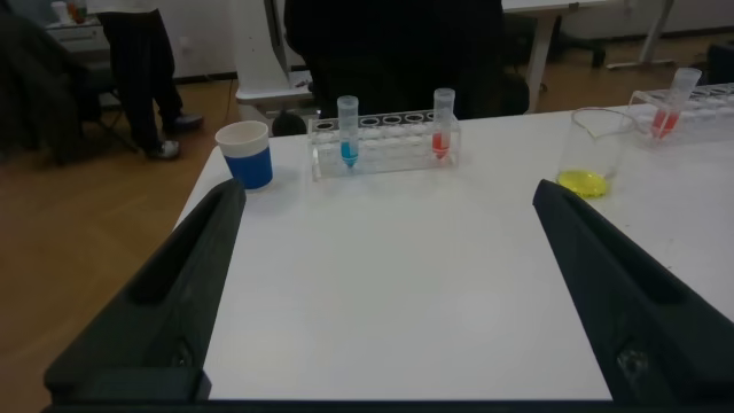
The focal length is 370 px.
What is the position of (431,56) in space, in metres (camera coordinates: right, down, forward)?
(0.190, -0.394, 0.982)

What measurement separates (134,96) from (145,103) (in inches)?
2.41

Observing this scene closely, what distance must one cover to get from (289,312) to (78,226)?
182.3cm

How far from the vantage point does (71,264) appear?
1522 millimetres

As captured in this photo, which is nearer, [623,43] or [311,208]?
[311,208]

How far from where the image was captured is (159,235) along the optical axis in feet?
5.375

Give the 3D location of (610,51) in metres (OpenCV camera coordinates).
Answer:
(2.214, -1.361, 3.238)

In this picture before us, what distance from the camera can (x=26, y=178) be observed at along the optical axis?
2.124m

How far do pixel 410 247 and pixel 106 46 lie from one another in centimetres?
313.7

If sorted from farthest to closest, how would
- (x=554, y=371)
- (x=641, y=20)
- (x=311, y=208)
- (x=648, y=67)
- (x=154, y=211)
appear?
(x=641, y=20), (x=648, y=67), (x=154, y=211), (x=311, y=208), (x=554, y=371)

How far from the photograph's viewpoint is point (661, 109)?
596mm

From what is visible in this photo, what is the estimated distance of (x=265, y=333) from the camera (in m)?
0.378

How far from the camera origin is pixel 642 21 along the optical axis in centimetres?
333.5

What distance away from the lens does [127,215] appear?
177.6 centimetres

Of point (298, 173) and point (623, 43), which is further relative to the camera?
point (623, 43)

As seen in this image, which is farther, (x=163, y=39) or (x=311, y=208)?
(x=163, y=39)

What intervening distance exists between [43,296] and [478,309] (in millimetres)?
1680

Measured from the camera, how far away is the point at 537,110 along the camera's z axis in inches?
93.57

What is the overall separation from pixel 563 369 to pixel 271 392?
0.263m

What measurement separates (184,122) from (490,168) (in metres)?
2.377

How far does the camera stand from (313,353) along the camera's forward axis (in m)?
0.357

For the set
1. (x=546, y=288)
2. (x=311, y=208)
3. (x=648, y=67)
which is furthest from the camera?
(x=648, y=67)

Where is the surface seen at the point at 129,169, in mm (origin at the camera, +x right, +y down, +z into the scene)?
(-1340, -208, 2131)
